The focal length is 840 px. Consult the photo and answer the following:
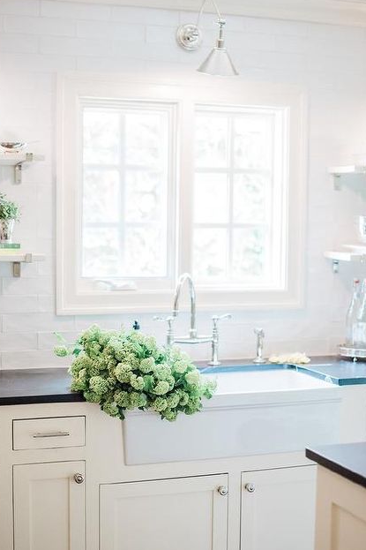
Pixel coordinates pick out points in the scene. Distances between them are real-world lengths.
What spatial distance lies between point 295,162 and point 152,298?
93 centimetres

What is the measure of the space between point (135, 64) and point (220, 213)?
0.79 meters

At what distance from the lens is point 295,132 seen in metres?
3.90

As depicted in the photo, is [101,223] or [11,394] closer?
[11,394]

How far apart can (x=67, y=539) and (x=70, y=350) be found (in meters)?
0.83

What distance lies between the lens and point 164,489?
10.3ft

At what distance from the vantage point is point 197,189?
154 inches

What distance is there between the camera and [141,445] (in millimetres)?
3088

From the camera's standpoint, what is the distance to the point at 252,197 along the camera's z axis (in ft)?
13.1

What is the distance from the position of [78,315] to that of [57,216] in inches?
17.1

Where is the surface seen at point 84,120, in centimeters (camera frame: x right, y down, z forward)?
(-44, -68, 371)

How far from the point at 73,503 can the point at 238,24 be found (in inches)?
85.9

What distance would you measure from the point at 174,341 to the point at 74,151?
92 cm

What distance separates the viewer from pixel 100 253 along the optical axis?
12.4 feet

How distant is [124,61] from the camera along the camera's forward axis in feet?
11.9

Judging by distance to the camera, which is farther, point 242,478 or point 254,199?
point 254,199

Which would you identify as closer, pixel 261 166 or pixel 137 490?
pixel 137 490

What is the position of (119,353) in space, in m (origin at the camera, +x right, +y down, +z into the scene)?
(-0.23, 0.28, 3.00)

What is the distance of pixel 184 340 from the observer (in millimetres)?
3643

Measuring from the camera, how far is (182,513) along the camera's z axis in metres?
3.16

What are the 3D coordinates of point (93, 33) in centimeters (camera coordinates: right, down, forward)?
(-38, -103, 359)
